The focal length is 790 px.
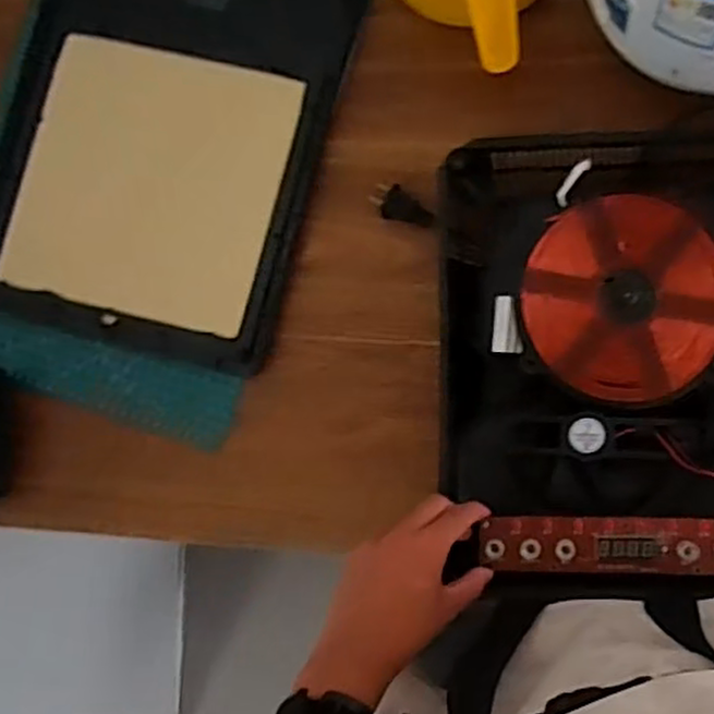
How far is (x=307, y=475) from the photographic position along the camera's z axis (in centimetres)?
66.3

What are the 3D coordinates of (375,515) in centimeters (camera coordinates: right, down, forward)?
(1.6, 13.0, 65.0)

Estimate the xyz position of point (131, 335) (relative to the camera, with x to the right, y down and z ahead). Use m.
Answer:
(-0.183, -0.016, 0.698)

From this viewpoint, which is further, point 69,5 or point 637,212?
point 69,5

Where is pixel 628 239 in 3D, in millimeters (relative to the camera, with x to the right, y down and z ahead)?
(204, -88, 579)

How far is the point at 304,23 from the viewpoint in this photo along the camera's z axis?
703 mm

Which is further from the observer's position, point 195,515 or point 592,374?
point 195,515

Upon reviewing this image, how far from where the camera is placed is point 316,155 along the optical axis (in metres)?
0.68

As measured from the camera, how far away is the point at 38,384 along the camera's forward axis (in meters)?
0.70

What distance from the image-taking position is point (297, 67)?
2.289ft

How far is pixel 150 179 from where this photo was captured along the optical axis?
70.5cm

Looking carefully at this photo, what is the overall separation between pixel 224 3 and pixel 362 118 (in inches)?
6.48

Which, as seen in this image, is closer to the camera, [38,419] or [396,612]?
[396,612]

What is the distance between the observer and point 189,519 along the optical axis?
687mm

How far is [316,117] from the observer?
68.2cm

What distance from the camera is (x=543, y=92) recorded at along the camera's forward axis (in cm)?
65.8

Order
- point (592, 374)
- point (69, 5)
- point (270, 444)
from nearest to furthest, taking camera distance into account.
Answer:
point (592, 374) → point (270, 444) → point (69, 5)

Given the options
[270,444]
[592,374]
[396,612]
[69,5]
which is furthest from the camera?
[69,5]

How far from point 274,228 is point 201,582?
37.70 inches

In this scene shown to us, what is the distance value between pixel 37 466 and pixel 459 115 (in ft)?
1.50

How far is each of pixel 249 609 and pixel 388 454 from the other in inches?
38.25

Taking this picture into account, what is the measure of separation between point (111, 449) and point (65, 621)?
0.69 m

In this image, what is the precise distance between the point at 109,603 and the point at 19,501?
27.46 inches
